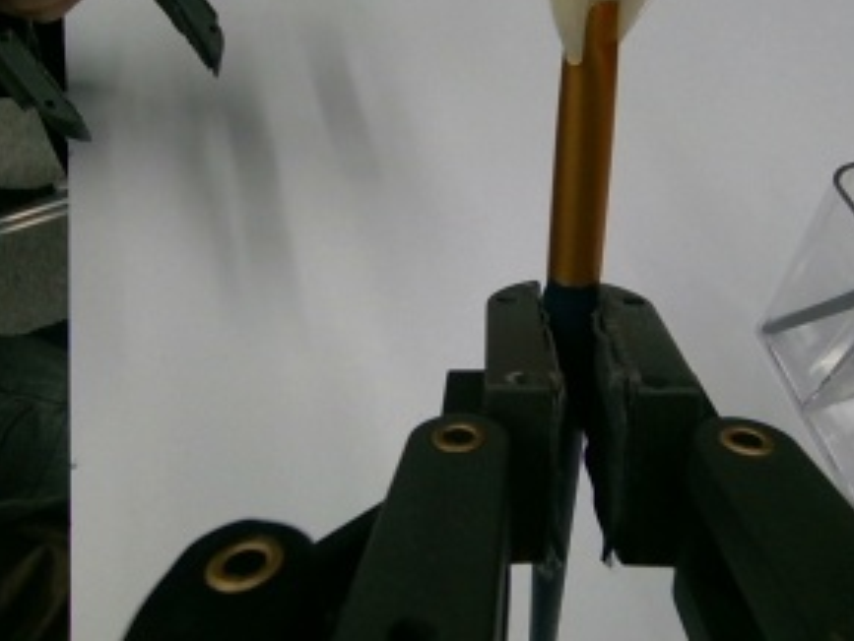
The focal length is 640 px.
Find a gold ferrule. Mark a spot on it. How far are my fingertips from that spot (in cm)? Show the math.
Where the fingertips would meet: pixel (549, 324), depth ≈ 11.2 cm
Gold ferrule: pixel (589, 78), depth ≈ 8.3 cm
Ahead = object depth - fingertip depth = 8.3 - 11.2 = -2.9 cm
Right of the fingertips ≈ 0.3 cm
Down from the fingertips ≈ -3.3 cm
Straight-line distance = √(ahead² + right² + down²) = √((-2.9)² + 0.3² + (-3.3)²) = 4.4 cm
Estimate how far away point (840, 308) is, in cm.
21.5
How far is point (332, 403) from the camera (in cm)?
28.5
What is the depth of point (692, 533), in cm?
7.2
